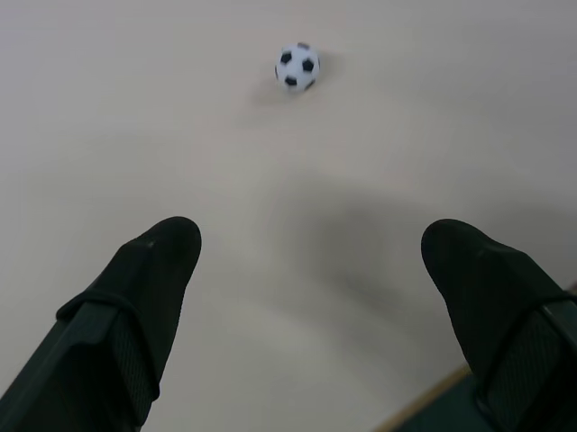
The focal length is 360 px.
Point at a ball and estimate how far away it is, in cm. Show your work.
Position in the image: (298, 67)
Opposite edges: (278, 56), (317, 78)
Span in the image = √((317 − 278)² + (78 − 56)²) = 45 px
Actual span ≈ 2.4 cm
Depth = focal length × actual span / span in the image = 360 × 2.4 / 45 = 19.2 cm
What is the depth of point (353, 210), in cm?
13.9
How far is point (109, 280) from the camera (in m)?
0.07
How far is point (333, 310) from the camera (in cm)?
12.1
